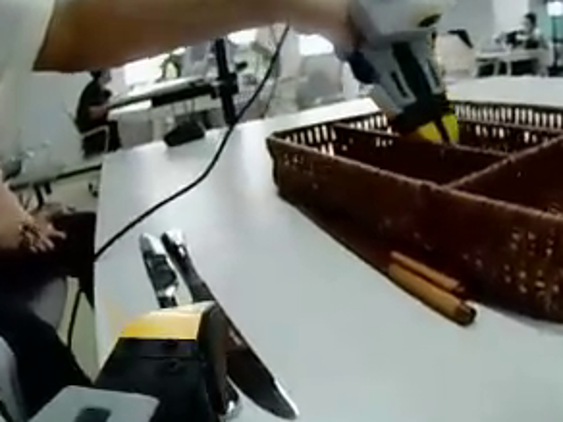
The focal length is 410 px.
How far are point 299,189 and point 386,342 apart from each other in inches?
8.10

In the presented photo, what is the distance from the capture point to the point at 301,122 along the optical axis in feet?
2.700

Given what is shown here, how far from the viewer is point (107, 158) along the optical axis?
2.542 ft

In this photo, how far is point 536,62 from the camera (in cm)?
314.7

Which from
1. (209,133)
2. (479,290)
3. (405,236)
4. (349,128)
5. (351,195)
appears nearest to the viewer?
(479,290)

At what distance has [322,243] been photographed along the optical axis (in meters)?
0.286

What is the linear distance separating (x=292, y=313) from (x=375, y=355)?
5.7 centimetres

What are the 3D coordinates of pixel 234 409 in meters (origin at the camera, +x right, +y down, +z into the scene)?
(-0.025, 0.082, 0.156)

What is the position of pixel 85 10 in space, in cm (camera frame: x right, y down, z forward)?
(-20.1, -16.8, 32.3)

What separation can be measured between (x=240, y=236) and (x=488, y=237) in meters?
0.197

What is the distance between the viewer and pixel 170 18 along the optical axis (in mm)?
338

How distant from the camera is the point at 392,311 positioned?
197 mm

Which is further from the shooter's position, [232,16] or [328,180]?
[232,16]

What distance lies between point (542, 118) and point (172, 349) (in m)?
0.423

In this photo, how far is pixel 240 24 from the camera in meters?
0.354

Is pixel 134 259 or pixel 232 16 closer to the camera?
pixel 134 259

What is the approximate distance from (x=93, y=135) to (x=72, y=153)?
454 mm

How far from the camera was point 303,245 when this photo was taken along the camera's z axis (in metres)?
0.289

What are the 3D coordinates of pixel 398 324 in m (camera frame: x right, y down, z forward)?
(0.052, 0.056, 0.185)

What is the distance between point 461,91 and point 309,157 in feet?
2.569

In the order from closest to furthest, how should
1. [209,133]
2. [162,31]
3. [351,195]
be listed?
[351,195] < [162,31] < [209,133]

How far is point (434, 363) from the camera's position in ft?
0.506
